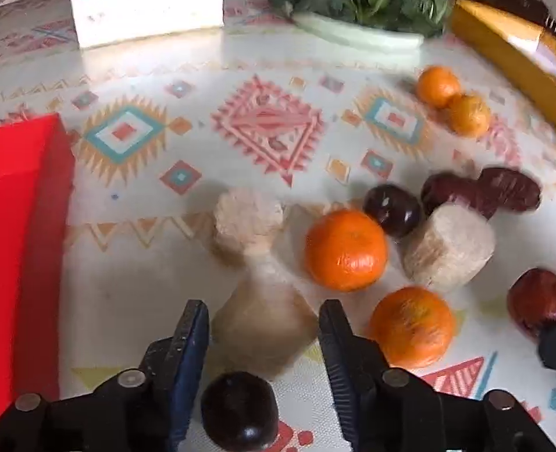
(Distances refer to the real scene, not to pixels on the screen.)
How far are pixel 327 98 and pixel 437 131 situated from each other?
8.4cm

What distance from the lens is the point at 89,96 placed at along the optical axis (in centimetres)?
22.0

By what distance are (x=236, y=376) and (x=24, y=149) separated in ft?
0.538

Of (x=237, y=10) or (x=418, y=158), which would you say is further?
(x=237, y=10)

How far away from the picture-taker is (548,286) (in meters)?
0.110

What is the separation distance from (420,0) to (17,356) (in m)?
0.425

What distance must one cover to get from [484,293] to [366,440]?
125 mm

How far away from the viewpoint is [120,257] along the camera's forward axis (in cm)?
15.0

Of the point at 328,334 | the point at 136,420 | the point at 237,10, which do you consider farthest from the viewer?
the point at 237,10

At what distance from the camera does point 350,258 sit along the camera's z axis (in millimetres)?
134

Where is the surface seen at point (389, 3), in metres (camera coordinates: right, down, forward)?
(0.109, -0.212, 0.284)

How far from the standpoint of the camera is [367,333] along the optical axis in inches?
5.24

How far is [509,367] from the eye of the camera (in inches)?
5.31

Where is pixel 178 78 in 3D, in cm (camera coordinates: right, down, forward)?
(-7.3, -10.9, 24.1)

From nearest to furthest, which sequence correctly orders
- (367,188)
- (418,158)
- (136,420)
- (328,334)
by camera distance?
(136,420) < (328,334) < (367,188) < (418,158)

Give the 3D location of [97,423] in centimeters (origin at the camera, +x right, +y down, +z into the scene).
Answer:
(-3.7, 4.2, 6.0)

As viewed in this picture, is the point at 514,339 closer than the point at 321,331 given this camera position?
No

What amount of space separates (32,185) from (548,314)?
0.702 feet

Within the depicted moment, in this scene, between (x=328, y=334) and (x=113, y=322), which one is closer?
(x=328, y=334)

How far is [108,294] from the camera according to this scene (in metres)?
0.139

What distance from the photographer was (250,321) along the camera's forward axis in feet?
0.359

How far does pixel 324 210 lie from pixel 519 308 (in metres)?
0.105

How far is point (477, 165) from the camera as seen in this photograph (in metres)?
0.220
